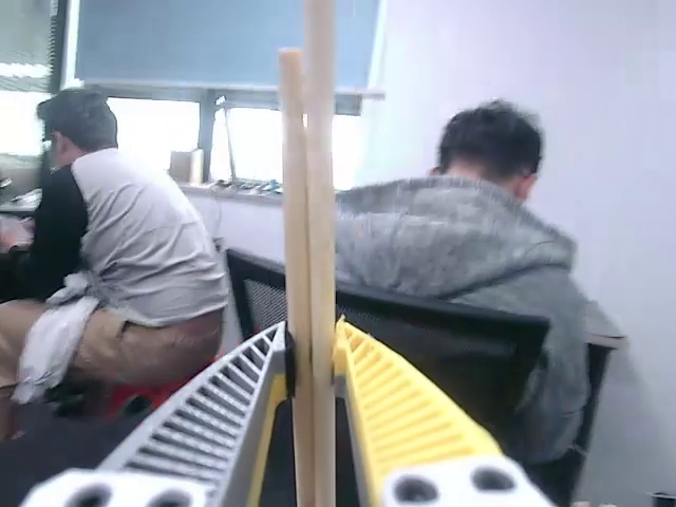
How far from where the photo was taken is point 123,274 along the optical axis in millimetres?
1175

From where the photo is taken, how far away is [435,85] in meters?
2.023

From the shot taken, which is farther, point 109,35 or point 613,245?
point 109,35

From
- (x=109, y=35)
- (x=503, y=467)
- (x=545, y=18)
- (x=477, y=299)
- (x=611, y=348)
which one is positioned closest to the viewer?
(x=503, y=467)

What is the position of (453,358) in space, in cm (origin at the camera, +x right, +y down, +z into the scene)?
(16.3, 14.3, 61.5)

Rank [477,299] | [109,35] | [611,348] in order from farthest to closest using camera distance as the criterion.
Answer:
1. [109,35]
2. [611,348]
3. [477,299]

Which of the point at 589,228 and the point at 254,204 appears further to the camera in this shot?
the point at 254,204

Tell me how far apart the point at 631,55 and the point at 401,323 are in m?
1.654

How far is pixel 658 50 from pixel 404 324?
5.455 feet

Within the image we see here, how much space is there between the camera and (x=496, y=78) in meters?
1.917

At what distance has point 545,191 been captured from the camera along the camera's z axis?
5.935ft

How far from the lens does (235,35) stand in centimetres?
236.8

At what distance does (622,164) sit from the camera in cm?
167.4

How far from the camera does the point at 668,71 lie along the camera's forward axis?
1624 mm

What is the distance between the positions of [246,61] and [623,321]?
6.387 ft

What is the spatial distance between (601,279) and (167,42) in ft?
7.513

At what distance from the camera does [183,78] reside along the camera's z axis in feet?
8.162

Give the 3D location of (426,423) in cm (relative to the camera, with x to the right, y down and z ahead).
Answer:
(1.9, 3.3, 9.0)

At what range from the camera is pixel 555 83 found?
182.0 cm

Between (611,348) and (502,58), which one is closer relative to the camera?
(611,348)

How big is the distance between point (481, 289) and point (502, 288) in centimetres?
2.9

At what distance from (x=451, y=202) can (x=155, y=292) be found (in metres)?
0.797

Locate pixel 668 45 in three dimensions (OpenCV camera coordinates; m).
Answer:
(1.171, -0.688, 1.629)
